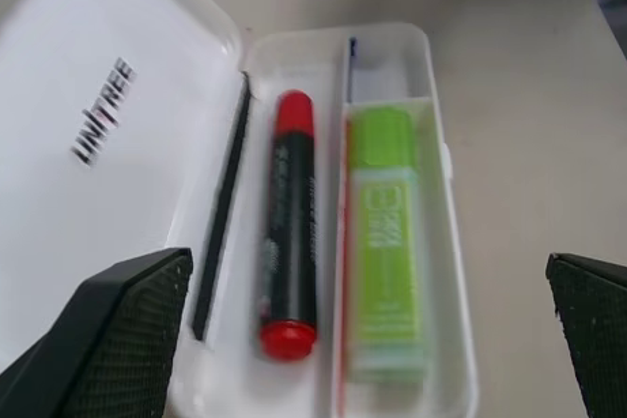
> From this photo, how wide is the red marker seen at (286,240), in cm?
That'd be about 1.7 cm.
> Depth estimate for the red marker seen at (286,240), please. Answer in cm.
Its depth is about 18.2 cm.
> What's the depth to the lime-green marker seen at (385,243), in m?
It's roughly 0.177 m from the lens.
